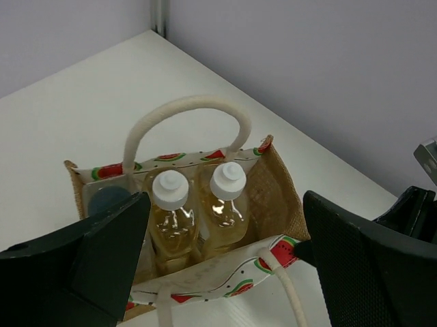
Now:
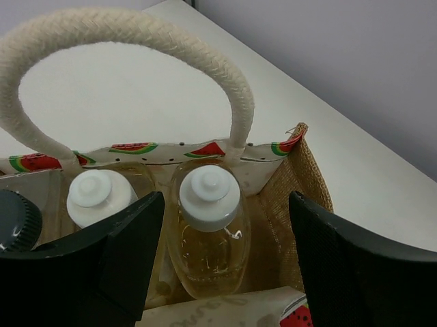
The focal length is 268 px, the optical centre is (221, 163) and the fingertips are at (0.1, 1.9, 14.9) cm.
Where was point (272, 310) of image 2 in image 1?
[264, 245]
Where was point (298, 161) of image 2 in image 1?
[270, 158]
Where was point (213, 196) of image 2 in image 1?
[235, 177]
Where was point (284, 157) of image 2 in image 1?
[259, 156]
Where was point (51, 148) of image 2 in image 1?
[128, 160]
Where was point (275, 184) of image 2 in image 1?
[253, 175]
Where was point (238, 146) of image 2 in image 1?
[235, 151]
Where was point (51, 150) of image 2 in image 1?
[127, 161]
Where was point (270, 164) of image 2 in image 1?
[251, 161]
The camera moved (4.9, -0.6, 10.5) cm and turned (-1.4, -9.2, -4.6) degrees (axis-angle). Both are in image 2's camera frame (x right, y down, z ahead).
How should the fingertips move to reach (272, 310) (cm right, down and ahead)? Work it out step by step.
In image 1: (264, 245)
Lens distortion: small
Corrected for the turn = (264, 245) rotated by (1.4, 9.2, 4.6) degrees = (302, 246)
Parallax in y = 246 - 310 = -64 px
Pixels from centre = 246 - 163 = 83 px
Depth = (focal length * move down - pixels from centre * move ahead) / parallax = (268 * (-0.6) - 83 * 10.5) / (-64) = (-160.8 - 871.5) / (-64) = -1032.3 / (-64) = 16.1 cm
Right of the camera = (x - centre x) * depth / focal length = (272 - 221) * 16.1 / 268 = 3.1 cm
Down from the camera = (y - centre y) * depth / focal length = (310 - 163) * 16.1 / 268 = 8.8 cm
Offset = (right, down, depth) - fingertips = (3.1, 8.8, 16.1) - (0.1, 1.9, 14.9) = (3.0, 6.9, 1.2) cm
Between the fingers? no
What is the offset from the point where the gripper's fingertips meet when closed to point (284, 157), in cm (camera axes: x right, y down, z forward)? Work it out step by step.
In image 1: (259, 156)
Lens distortion: small
Corrected for the turn = (259, 156) rotated by (1.4, 9.2, 4.6) degrees = (305, 154)
Parallax in x = 305 - 284 = 21 px
Pixels from centre = 305 - 221 = 84 px
Depth = (focal length * move right - pixels from centre * move ahead) / parallax = (268 * 4.9 - 84 * 10.5) / 21 = (1313.2 - 882) / 21 = 431.2 / 21 = 20.5 cm
Right of the camera = (x - centre x) * depth / focal length = (284 - 221) * 20.5 / 268 = 4.8 cm
Down from the camera = (y - centre y) * depth / focal length = (157 - 163) * 20.5 / 268 = -0.5 cm
Offset = (right, down, depth) - fingertips = (4.8, -0.5, 20.5) - (0.1, 1.9, 14.9) = (4.7, -2.4, 5.6) cm
Between the fingers? no
